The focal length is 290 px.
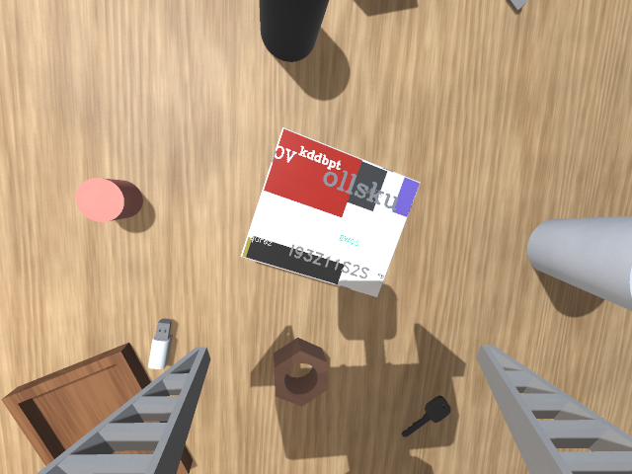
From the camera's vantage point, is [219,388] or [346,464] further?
[346,464]

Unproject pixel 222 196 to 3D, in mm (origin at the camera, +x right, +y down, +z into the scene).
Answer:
(-65, -29, 205)

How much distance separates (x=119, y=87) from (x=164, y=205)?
0.078 metres

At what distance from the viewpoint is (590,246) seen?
0.199m

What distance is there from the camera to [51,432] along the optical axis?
0.205 metres

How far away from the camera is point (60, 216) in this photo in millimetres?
190

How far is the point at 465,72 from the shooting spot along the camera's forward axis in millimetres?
221

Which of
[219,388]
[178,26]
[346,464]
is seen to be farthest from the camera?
[346,464]

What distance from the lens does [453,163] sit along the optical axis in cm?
23.0

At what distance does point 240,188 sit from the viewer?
8.11 inches

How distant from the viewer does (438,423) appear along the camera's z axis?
0.866 feet

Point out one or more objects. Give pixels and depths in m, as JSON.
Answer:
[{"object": "key", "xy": [432, 414], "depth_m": 0.258}, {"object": "nut", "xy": [302, 384], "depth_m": 0.225}, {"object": "cylinder", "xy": [109, 199], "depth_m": 0.169}, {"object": "cup", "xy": [587, 255], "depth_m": 0.199}, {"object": "box", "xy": [329, 214], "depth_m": 0.189}, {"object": "tray", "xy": [79, 402], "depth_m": 0.206}]

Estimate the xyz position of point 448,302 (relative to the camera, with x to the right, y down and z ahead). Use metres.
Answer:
(0.112, 0.056, 0.248)

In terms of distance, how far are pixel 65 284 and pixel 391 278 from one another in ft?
0.762

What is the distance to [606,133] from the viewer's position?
249 mm

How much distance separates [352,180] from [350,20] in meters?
0.114

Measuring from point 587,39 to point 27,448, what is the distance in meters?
0.523
